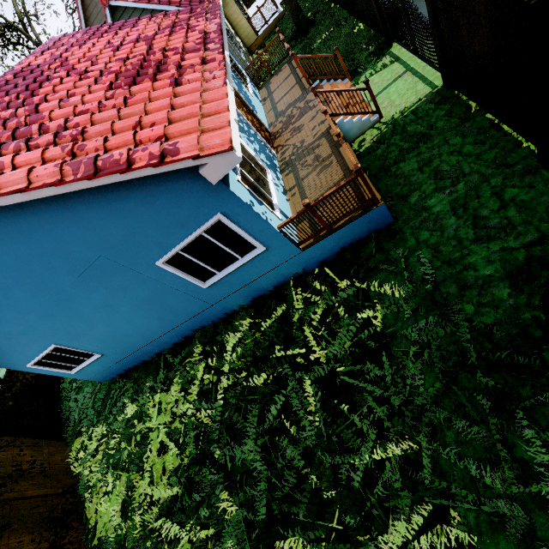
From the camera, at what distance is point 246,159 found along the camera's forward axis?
20.8 feet

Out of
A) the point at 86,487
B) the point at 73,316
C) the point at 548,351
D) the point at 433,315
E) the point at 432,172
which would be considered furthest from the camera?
the point at 86,487

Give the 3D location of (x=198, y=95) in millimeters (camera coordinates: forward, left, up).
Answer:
(4953, 1370, 3227)

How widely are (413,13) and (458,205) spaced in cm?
513

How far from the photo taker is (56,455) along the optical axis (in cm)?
1005

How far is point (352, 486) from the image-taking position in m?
4.64

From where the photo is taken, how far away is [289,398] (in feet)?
18.5

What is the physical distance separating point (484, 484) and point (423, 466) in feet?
2.73

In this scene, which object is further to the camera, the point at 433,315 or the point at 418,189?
the point at 418,189

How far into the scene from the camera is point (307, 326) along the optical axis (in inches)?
248

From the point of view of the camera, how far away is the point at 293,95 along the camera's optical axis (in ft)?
32.5

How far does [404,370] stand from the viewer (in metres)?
4.64

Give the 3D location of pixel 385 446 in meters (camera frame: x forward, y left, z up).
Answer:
(4.48, -1.81, -2.81)

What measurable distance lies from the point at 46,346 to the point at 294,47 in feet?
54.3

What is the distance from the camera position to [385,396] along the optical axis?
15.2 feet

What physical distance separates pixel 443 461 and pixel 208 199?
547 cm

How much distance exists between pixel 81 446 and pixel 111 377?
257cm

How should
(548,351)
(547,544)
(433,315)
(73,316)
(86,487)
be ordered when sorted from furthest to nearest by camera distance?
(86,487)
(73,316)
(433,315)
(548,351)
(547,544)

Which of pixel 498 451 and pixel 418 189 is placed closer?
pixel 498 451

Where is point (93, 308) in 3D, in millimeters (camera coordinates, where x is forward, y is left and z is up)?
(6977, 4611, -861)

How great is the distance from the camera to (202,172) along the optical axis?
4152 mm

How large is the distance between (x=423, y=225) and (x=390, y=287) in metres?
1.48

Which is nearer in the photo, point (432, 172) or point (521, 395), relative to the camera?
point (521, 395)
